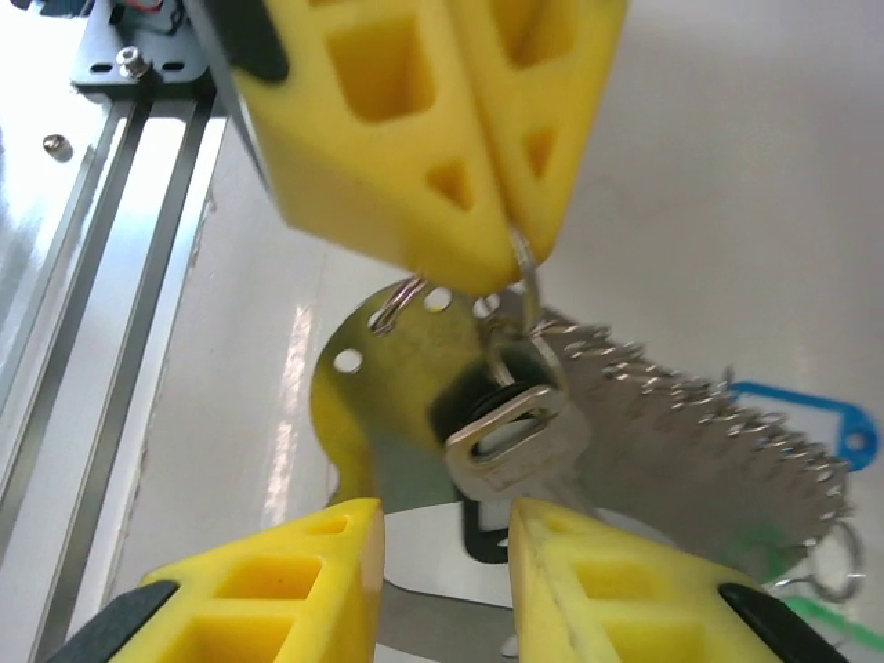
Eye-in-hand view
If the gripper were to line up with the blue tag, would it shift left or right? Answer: The answer is right.
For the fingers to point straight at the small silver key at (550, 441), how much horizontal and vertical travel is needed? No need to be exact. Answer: Correction is 2 centimetres right and 1 centimetre up.
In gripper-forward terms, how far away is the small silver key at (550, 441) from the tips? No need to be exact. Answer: 1 centimetre or so.
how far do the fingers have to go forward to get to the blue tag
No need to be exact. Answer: Roughly 7 centimetres.
